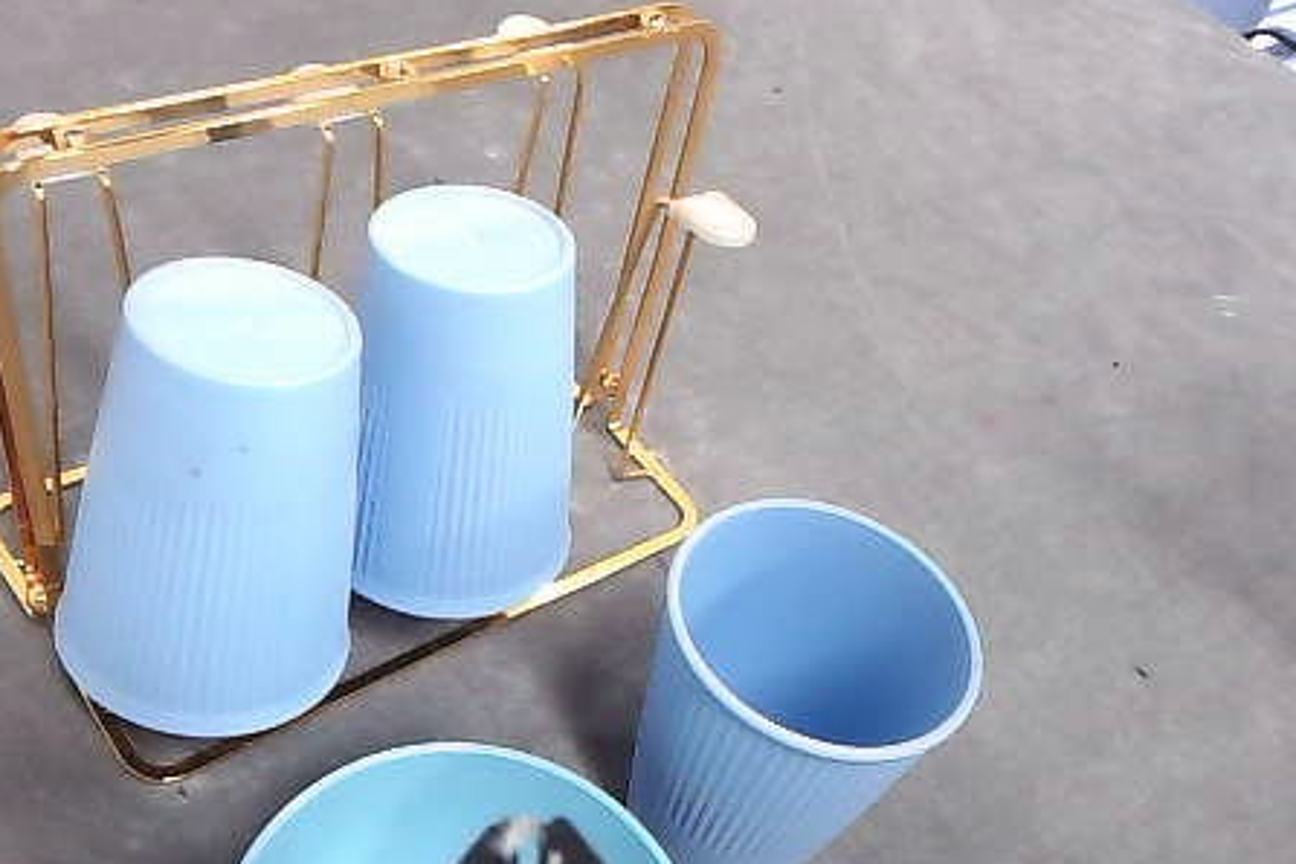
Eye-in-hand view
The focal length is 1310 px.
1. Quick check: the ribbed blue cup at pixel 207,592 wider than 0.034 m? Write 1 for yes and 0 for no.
1
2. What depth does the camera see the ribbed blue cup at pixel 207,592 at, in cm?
~32.8 cm
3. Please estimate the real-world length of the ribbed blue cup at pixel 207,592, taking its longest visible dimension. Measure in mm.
~124 mm
